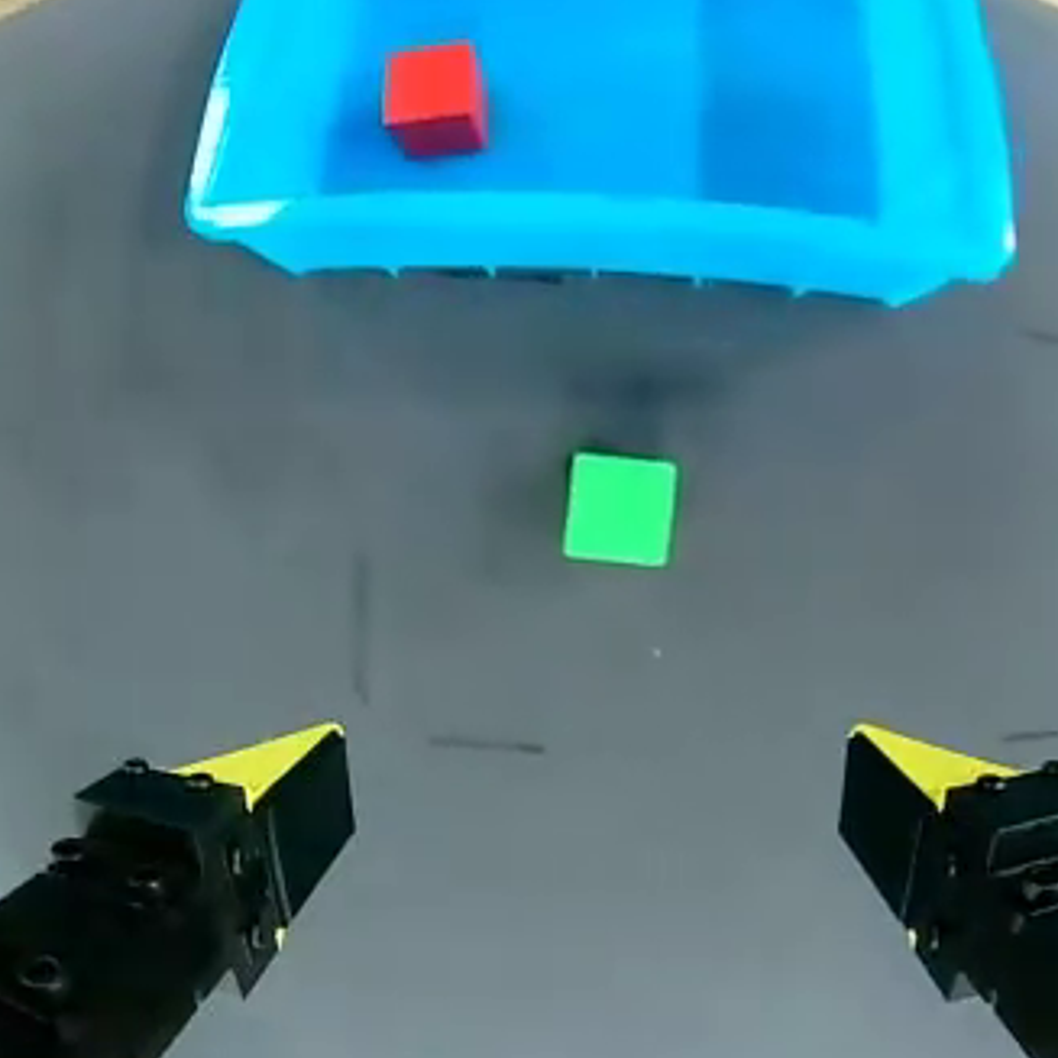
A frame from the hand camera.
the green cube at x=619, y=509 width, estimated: 3.1 cm
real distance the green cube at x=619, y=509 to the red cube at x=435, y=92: 14.5 cm
